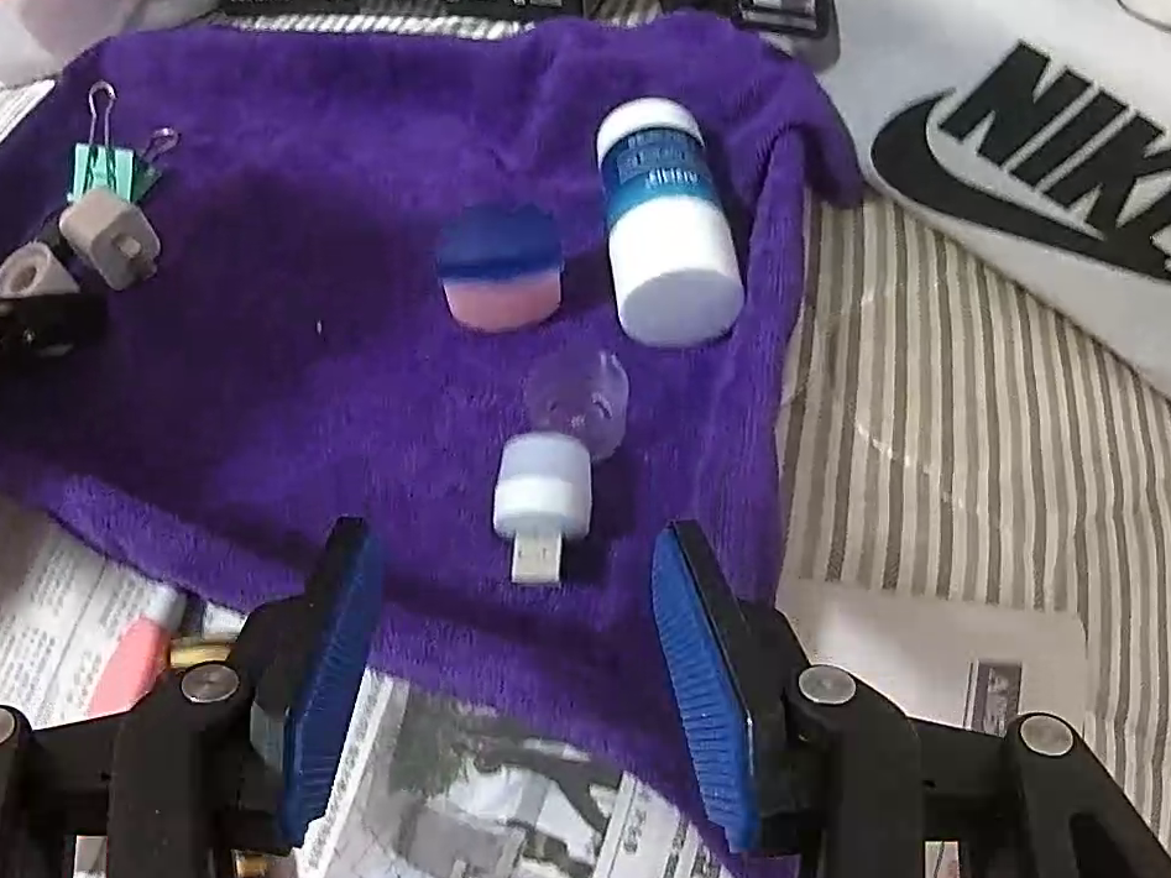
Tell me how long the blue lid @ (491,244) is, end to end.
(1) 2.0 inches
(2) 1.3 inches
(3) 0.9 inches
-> (2)
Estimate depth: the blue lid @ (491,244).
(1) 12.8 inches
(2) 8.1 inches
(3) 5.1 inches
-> (2)
